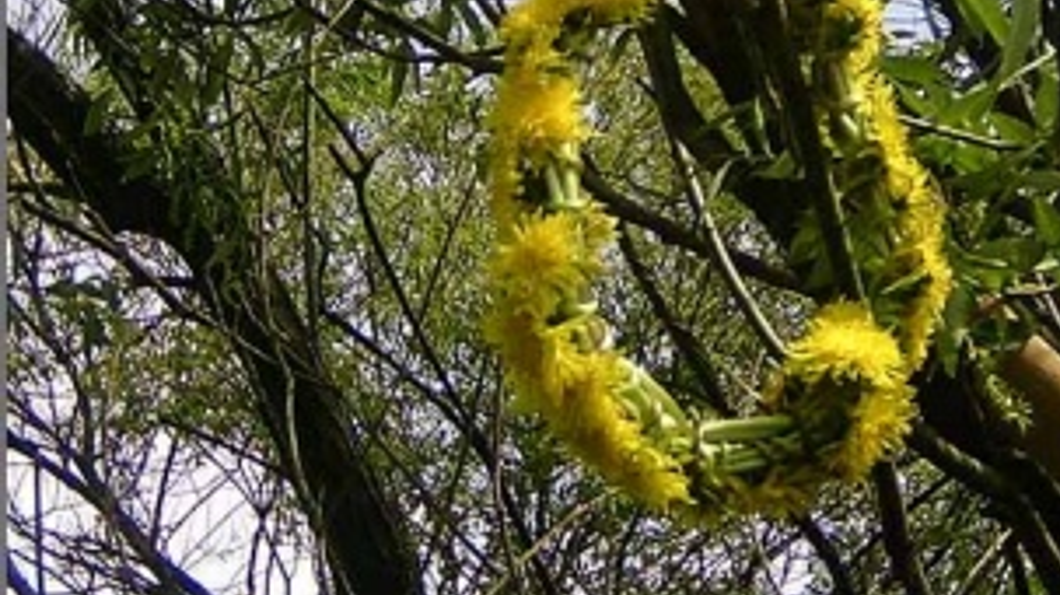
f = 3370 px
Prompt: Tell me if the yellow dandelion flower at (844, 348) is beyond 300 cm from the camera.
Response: no

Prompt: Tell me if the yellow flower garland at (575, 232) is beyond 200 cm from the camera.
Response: no

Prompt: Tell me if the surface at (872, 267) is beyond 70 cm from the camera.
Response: yes

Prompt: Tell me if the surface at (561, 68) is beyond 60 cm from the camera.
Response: yes

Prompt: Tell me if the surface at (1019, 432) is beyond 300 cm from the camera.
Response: no

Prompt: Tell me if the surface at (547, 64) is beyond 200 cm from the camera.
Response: no

